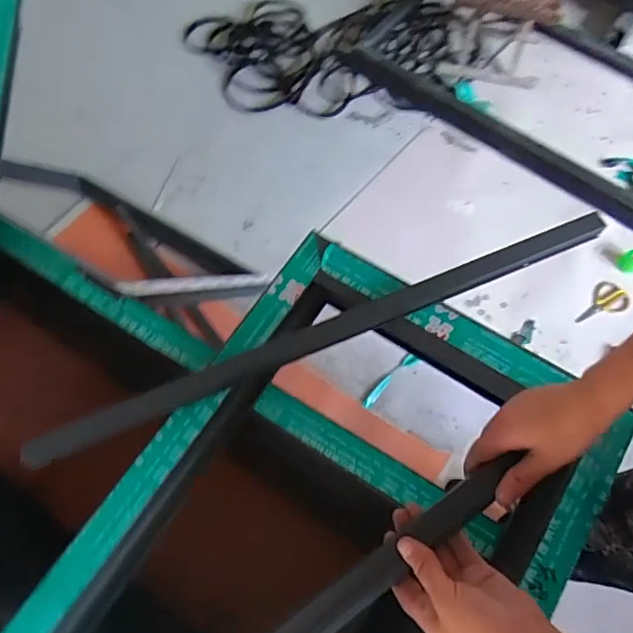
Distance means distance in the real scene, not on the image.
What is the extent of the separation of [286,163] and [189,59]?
59.1 centimetres

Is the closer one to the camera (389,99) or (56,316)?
(56,316)

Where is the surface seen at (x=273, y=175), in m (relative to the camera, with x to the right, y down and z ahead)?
(-0.146, -0.475, 1.817)

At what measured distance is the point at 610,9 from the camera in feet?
5.459

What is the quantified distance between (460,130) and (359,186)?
36.8cm

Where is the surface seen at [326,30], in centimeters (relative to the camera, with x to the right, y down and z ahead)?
(3.6, -106.1, 200.2)

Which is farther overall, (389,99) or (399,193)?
(389,99)

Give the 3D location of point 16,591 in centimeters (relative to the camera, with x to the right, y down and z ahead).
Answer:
(-43.0, 39.3, 77.2)

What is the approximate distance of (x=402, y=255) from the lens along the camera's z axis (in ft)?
5.234

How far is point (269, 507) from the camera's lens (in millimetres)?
1241

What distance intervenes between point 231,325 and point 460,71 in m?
1.215

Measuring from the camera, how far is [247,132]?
185.7 cm

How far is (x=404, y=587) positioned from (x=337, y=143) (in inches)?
61.63

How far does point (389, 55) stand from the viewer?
1861 millimetres

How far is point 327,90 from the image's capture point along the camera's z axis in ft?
6.141

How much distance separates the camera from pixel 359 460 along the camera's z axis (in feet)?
2.321

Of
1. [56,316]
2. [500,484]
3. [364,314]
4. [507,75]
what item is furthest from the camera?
[507,75]

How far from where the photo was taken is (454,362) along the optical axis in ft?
2.318

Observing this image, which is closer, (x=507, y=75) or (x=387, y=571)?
(x=387, y=571)

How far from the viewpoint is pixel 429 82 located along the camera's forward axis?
5.770ft

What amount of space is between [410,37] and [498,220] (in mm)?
803

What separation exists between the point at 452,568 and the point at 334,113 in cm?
166.9

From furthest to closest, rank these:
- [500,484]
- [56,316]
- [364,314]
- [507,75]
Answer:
[507,75]
[56,316]
[364,314]
[500,484]
